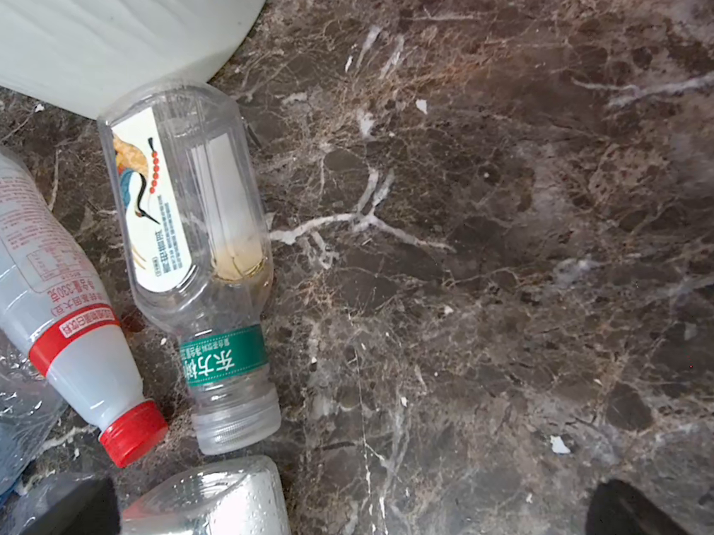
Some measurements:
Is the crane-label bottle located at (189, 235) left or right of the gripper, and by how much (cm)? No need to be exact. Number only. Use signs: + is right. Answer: -7
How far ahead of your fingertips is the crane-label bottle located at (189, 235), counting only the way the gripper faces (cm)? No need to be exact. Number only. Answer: 12
